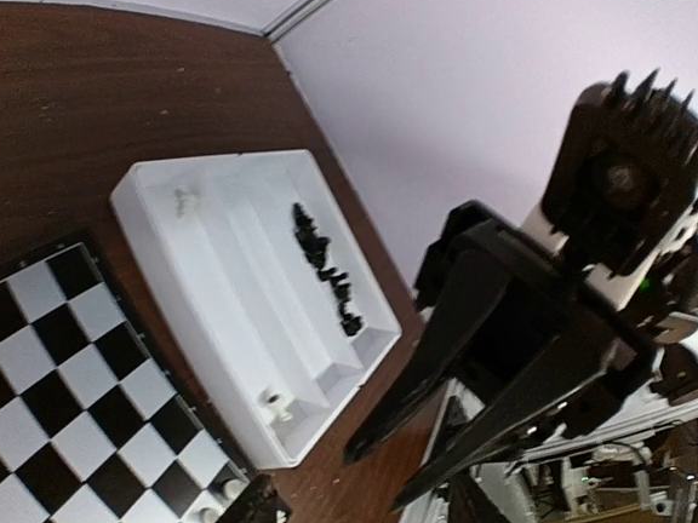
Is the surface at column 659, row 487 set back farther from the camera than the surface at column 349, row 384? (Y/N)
Y
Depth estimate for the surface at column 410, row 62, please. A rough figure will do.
641mm
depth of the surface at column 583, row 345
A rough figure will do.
113mm
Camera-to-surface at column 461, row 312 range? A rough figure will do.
126mm
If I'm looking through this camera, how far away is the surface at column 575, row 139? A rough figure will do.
86mm
